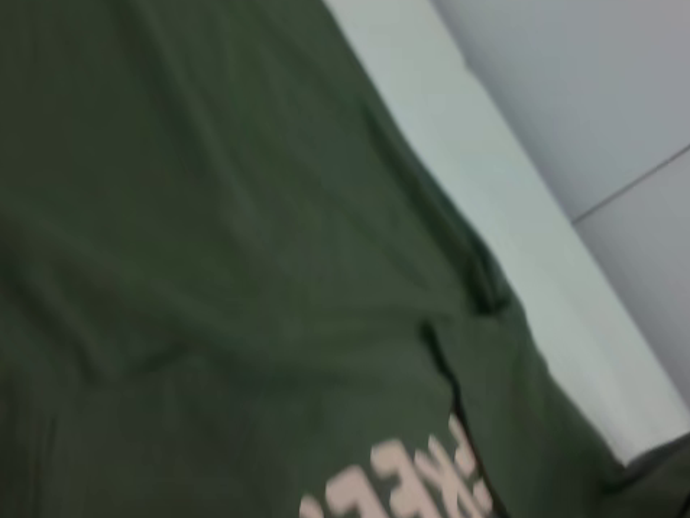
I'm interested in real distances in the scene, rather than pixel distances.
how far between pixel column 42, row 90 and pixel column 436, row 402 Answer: Straight line: 9.5 in.
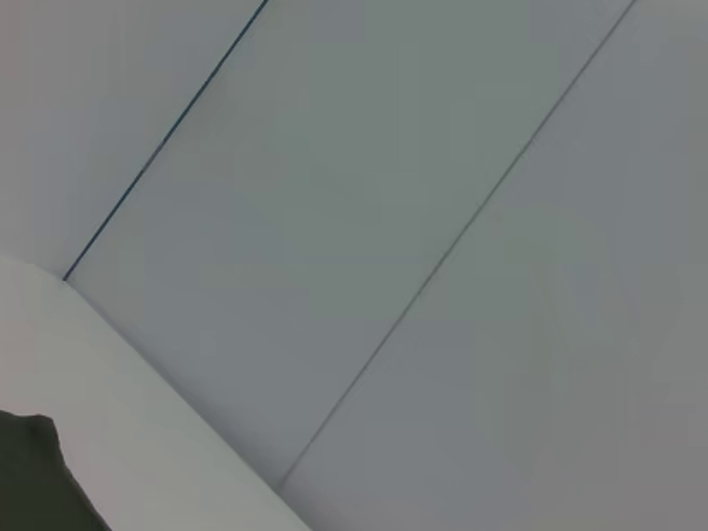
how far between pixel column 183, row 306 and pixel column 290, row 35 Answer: Straight line: 13.6 in.
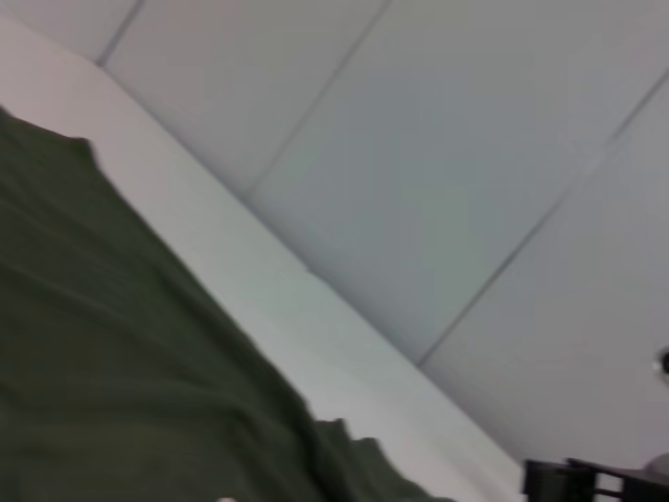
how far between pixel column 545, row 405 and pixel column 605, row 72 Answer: Straight line: 17.8 in.
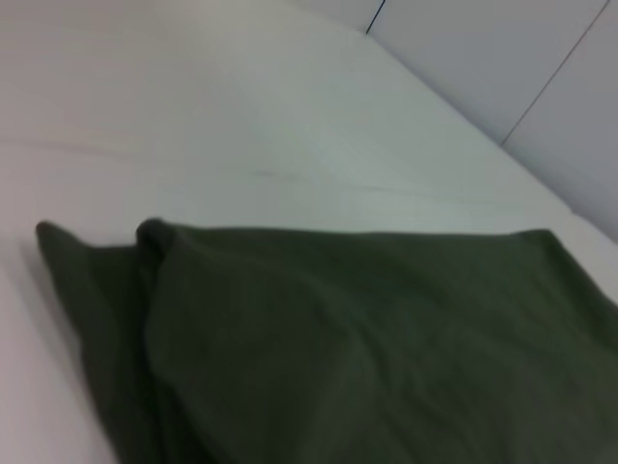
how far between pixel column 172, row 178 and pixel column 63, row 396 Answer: Straight line: 8.1 in.
